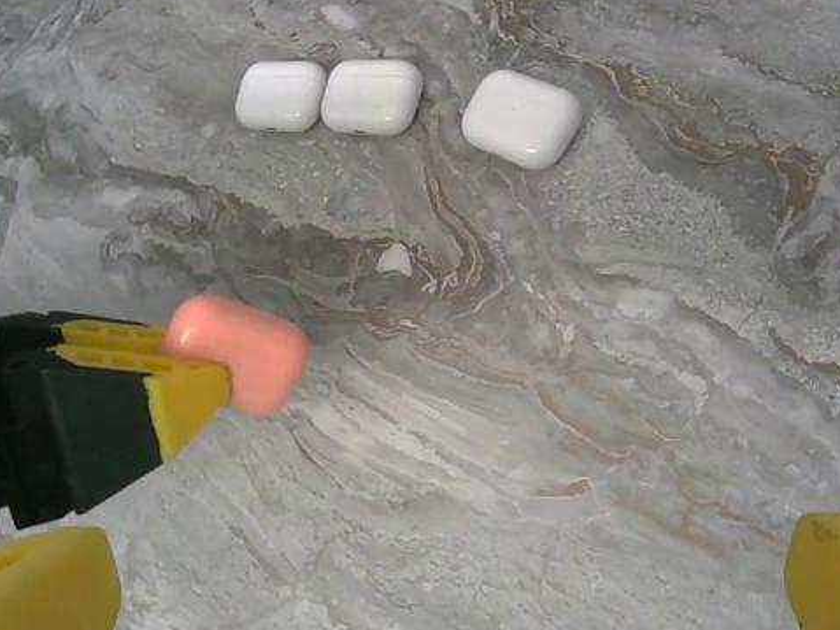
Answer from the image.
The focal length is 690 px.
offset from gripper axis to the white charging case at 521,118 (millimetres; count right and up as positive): (+39, +5)
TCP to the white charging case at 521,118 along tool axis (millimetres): 281
